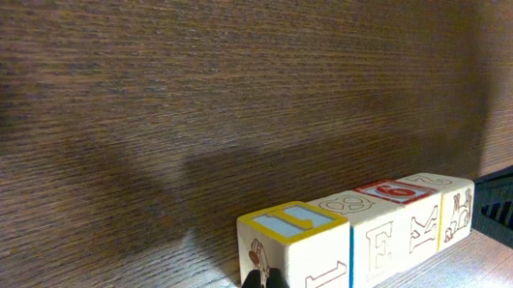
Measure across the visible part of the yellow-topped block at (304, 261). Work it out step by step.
Actual size ≈ 3.9 cm
Edges: (239, 260), (348, 262)
Size in pixels = √((348 - 239)² + (262 - 260)²) = 109 px
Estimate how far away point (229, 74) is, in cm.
10.6
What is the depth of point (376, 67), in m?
0.149
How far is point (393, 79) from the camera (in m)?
0.157
